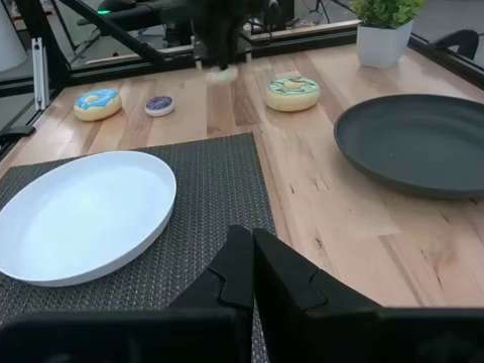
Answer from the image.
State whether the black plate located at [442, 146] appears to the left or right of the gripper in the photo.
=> right
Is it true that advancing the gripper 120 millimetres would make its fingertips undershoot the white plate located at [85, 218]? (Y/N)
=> Y
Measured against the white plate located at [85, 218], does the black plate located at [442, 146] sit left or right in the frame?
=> right
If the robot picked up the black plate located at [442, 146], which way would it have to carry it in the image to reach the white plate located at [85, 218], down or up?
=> down
